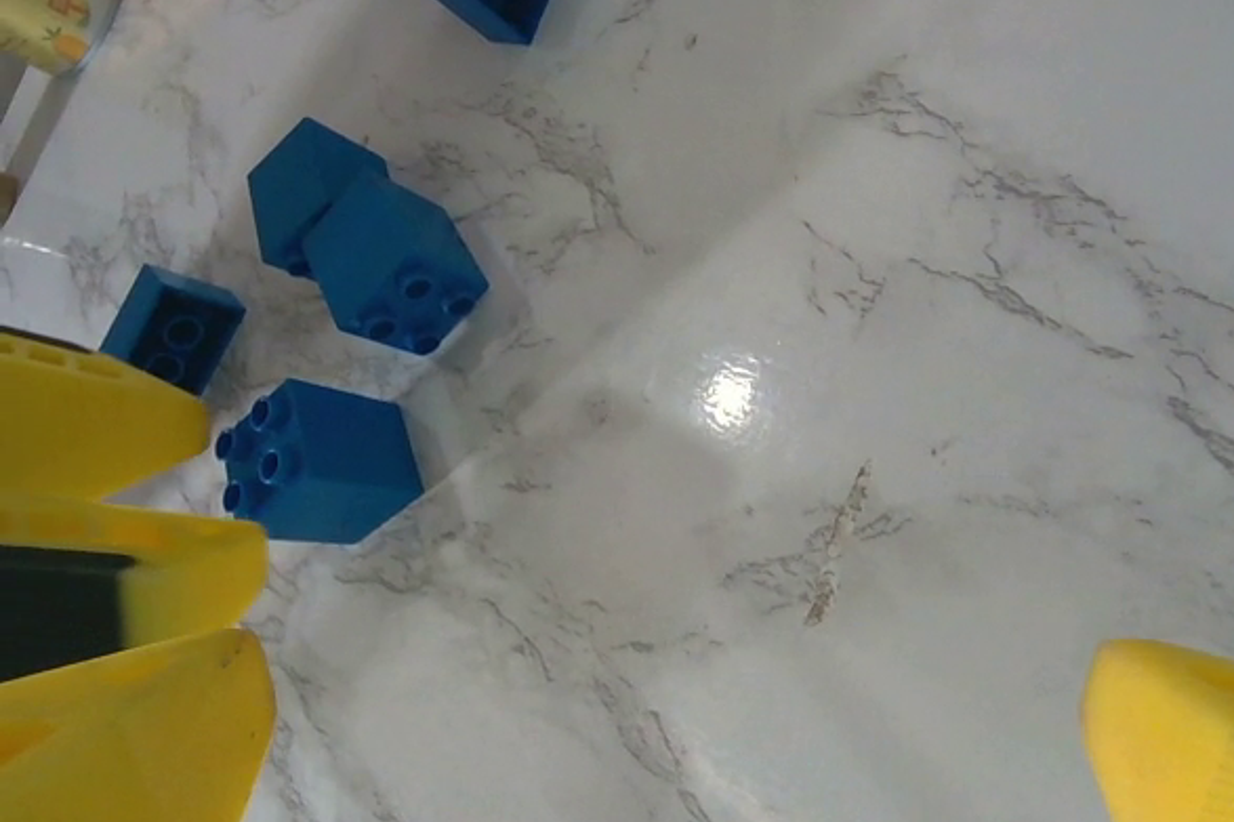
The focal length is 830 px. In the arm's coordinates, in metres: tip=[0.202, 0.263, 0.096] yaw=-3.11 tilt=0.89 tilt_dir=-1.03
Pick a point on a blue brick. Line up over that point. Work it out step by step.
Blue brick: at (175, 322)
Spot straight below the gripper: (900, 660)
Gap right in the image ≈ -0.243 m
Gap up in the image ≈ 0.108 m
Image right, in the arm's axes = (cos(yaw), sin(yaw)) = (cos(-3.11), sin(-3.11)) = (-1.000, -0.032)
Image up, in the arm's axes = (-sin(yaw), cos(yaw)) = (0.032, -1.000)
Move = gap right * image right + gap up * image up = -0.243 * (-1.000, -0.032) + 0.108 * (0.032, -1.000) = (0.246, -0.100) m
New position = tip + move = (0.202, 0.263) + (0.246, -0.100) = (0.448, 0.163) m
Length of the move = sqrt(0.246^2 + (-0.100)^2) = 0.266 m
Lined up before the move (within 0.02 m)? 0.266 >= 0.02, so no
